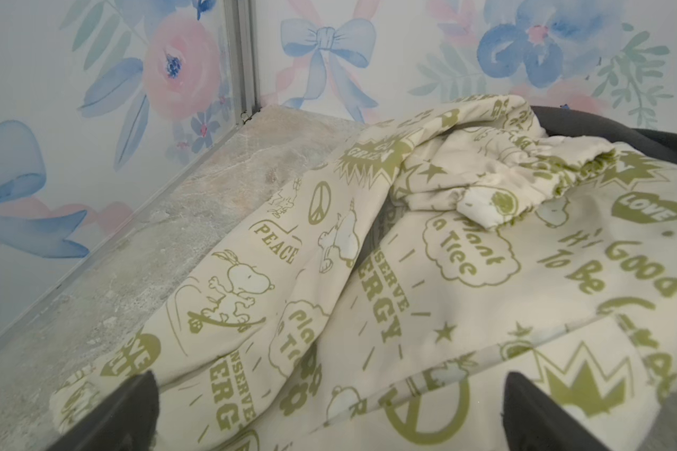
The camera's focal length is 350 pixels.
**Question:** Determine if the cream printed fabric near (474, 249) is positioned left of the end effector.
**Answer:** No

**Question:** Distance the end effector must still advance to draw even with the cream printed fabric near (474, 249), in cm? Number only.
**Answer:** 6.3

